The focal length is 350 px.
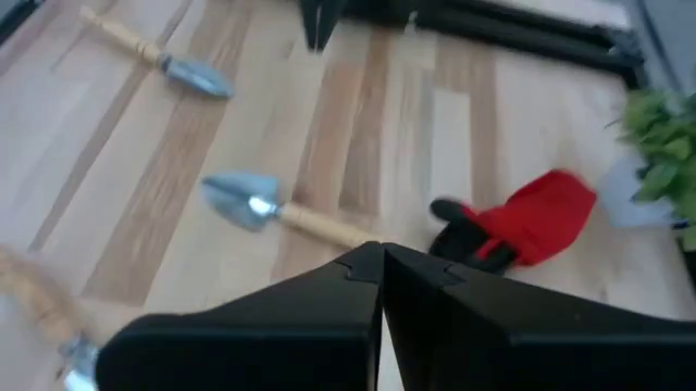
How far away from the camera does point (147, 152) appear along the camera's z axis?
32.4 cm

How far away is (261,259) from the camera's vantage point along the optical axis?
294 millimetres

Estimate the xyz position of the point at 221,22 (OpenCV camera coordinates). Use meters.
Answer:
(-0.153, -0.209, 0.420)

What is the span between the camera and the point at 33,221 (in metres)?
0.280

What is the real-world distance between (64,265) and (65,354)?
69 mm

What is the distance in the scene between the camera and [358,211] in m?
0.329

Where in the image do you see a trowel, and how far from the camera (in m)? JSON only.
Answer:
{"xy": [272, 206], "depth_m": 0.312}

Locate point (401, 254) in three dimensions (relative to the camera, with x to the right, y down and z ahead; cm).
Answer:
(1.3, 1.4, 8.8)

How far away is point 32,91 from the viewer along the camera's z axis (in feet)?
1.101

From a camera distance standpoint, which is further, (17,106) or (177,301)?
(17,106)

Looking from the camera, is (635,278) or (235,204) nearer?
(235,204)

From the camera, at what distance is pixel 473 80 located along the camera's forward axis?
17.27 inches

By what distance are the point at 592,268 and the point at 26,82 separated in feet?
1.884

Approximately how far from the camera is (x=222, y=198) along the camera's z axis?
1.027 feet

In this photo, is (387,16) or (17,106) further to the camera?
(387,16)

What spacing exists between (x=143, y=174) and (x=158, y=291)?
0.109 meters

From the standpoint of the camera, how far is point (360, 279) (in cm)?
6.7

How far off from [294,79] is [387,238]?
208 mm
